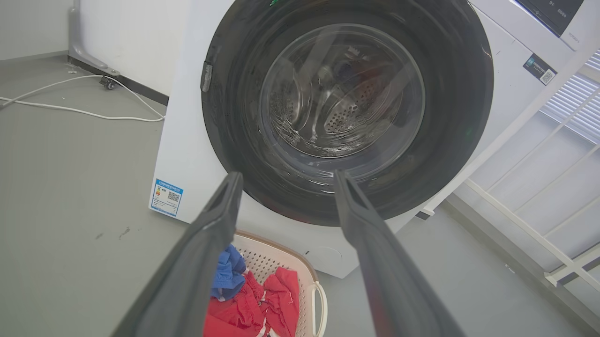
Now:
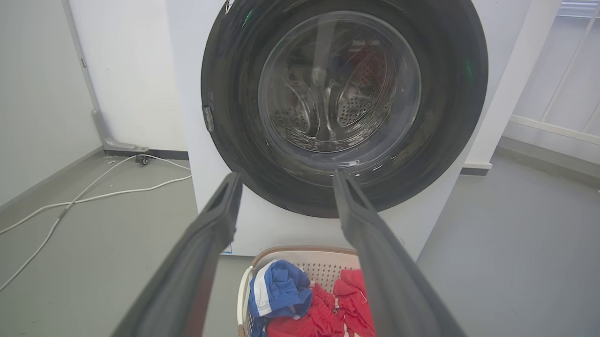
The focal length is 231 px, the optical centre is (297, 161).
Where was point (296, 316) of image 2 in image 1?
[221, 298]
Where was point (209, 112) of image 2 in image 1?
[210, 71]
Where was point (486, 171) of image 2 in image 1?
[427, 217]
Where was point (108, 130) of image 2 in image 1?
[80, 37]
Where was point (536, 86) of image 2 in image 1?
[495, 161]
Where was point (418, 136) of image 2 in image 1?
[394, 172]
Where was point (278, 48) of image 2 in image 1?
[303, 37]
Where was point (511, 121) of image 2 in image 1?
[464, 182]
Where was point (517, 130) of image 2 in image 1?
[464, 191]
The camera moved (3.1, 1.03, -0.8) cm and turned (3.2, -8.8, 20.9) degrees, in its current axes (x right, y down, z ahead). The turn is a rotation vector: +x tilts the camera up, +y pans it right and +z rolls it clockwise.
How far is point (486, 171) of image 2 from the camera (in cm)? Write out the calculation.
Same point in image 1: (427, 217)
Lens distortion: too large to triangulate
Depth by eye ≈ 119.4 cm
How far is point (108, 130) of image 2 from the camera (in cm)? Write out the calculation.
Same point in image 1: (80, 37)
Lens distortion: too large to triangulate
Depth by eye ≈ 110.5 cm
